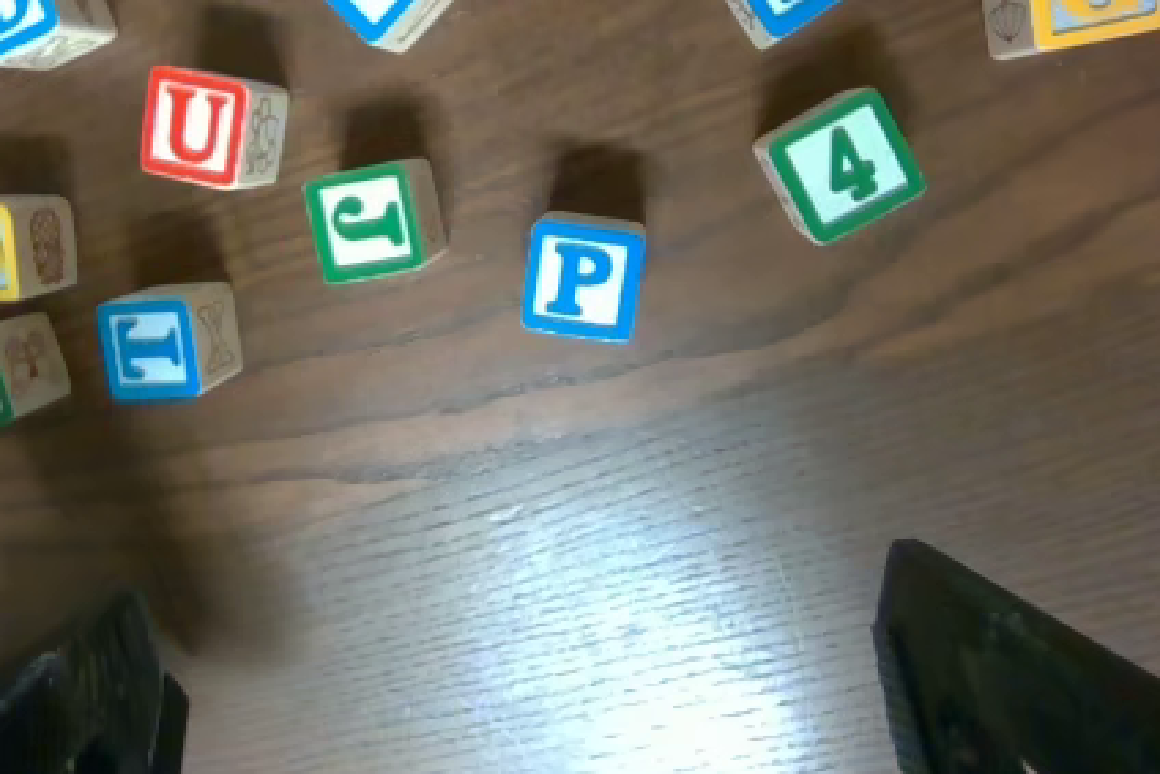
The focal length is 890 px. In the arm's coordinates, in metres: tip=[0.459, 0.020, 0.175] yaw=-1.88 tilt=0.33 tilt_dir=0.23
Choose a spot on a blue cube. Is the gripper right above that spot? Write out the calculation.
Blue cube: at (586, 250)
Going straight down, the gripper lands at: (595, 341)
Error right in the picture ≈ 0.000 m
Error up in the picture ≈ 0.030 m
Picture right, in the arm's axes = (cos(yaw), sin(yaw)) = (cos(-1.88), sin(-1.88)) = (-0.304, -0.953)
Picture up, in the arm's axes = (-sin(yaw), cos(yaw)) = (0.953, -0.304)
Move = error right × picture right + error up × picture up = 0.000 × (-0.304, -0.953) + 0.030 × (0.953, -0.304) = (0.029, -0.009) m
Target = tip + move = (0.459, 0.020) + (0.029, -0.009) = (0.488, 0.011) m
Length of the move = √(0.029² + (-0.009)²) = 0.030 m
Lined up (within 0.02 m)? 0.030 ≥ 0.02, so no
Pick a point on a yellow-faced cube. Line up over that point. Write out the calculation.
Yellow-faced cube: at (1, 244)
Going straight down, the gripper lands at: (595, 341)
Error right in the picture ≈ -0.177 m
Error up in the picture ≈ 0.028 m
Picture right, in the arm's axes = (cos(yaw), sin(yaw)) = (cos(-1.88), sin(-1.88)) = (-0.304, -0.953)
Picture up, in the arm's axes = (-sin(yaw), cos(yaw)) = (0.953, -0.304)
Move = error right × picture right + error up × picture up = -0.177 × (-0.304, -0.953) + 0.028 × (0.953, -0.304) = (0.080, 0.160) m
Target = tip + move = (0.459, 0.020) + (0.080, 0.160) = (0.539, 0.180) m
Length of the move = √(0.080² + 0.160²) = 0.179 m
Lined up to begin with (within 0.02 m)? 0.179 ≥ 0.02, so no
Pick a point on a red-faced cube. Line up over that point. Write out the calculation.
Red-faced cube: at (214, 113)
Going straight down, the gripper lands at: (595, 341)
Error right in the picture ≈ -0.104 m
Error up in the picture ≈ 0.066 m
Picture right, in the arm's axes = (cos(yaw), sin(yaw)) = (cos(-1.88), sin(-1.88)) = (-0.304, -0.953)
Picture up, in the arm's axes = (-sin(yaw), cos(yaw)) = (0.953, -0.304)
Move = error right × picture right + error up × picture up = -0.104 × (-0.304, -0.953) + 0.066 × (0.953, -0.304) = (0.095, 0.079) m
Target = tip + move = (0.459, 0.020) + (0.095, 0.079) = (0.554, 0.099) m
Length of the move = √(0.095² + 0.079²) = 0.124 m
Lined up to begin with (within 0.02 m)? 0.124 ≥ 0.02, so no
